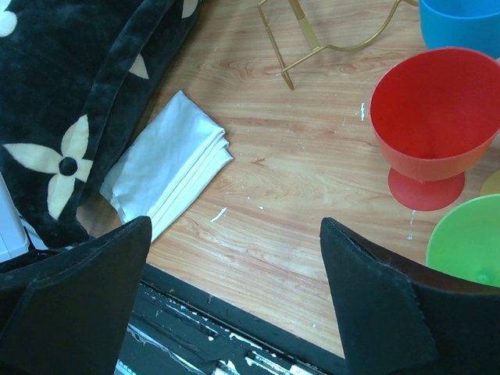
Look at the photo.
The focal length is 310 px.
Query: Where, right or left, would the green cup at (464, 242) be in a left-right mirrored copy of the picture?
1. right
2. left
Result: 2.
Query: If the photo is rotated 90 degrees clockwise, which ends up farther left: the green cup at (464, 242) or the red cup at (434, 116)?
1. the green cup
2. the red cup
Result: 1.
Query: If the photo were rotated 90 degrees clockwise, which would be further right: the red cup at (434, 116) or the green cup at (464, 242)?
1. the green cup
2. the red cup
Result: 2.
